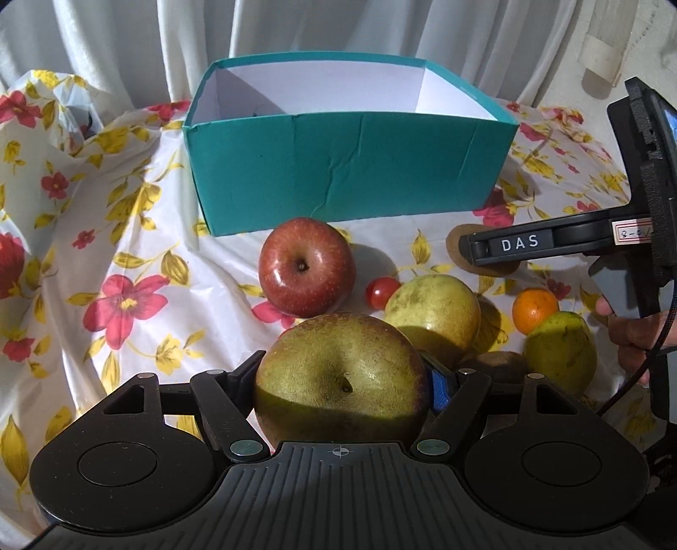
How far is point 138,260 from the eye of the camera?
23.9cm

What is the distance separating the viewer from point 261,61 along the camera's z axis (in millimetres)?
309

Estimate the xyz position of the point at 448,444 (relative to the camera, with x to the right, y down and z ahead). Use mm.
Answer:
(24, 37, 61)

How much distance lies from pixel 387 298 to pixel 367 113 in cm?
13.1

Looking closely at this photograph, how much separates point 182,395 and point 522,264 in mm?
299

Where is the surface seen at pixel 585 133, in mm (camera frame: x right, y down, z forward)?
(556, -330, 491)

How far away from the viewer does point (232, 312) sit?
214mm

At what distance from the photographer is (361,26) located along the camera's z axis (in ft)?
1.344

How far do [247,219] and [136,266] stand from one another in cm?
10.9

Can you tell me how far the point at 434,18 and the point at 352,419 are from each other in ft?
2.059

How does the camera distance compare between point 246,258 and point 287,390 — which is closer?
point 287,390

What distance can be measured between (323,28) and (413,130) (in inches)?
14.03

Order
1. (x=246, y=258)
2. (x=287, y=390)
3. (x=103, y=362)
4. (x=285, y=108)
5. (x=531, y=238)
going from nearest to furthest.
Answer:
1. (x=287, y=390)
2. (x=531, y=238)
3. (x=103, y=362)
4. (x=246, y=258)
5. (x=285, y=108)

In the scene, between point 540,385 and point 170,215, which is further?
point 170,215

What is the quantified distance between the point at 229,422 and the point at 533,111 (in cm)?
81.5

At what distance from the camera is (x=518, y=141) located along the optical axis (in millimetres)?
452

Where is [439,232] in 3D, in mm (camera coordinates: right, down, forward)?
(94, -45, 286)

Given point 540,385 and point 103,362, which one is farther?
point 103,362

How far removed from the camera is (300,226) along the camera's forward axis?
0.197 metres

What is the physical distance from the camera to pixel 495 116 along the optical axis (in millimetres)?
260

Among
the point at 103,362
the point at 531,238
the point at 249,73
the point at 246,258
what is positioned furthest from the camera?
the point at 249,73

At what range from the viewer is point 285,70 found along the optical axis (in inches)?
12.88

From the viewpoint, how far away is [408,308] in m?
0.181
